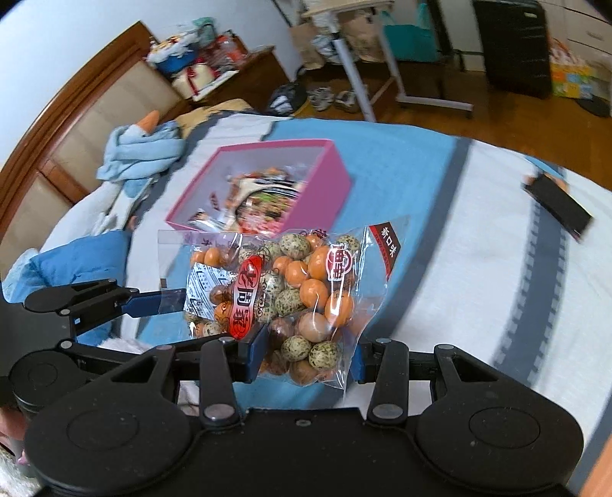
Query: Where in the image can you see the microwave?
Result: I don't see the microwave anywhere in the frame.
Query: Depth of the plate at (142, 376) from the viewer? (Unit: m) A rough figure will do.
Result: I can't tell, because I don't see any plate.
Query: Locate the bed with one point.
Result: (477, 275)
